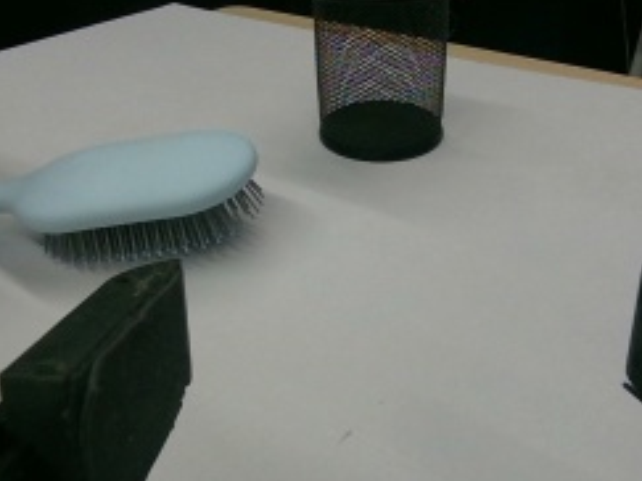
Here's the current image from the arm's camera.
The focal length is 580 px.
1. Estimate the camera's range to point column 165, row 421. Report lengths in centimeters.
Looks like 8.6cm.
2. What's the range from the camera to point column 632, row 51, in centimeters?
Its depth is about 160.8cm.
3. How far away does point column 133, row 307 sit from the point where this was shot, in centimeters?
I'd estimate 7.9cm.
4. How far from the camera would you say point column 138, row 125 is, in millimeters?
The camera is 418mm from point column 138, row 125.
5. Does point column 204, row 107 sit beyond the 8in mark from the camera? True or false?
true
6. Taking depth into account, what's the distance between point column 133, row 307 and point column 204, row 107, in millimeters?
Approximately 383mm.
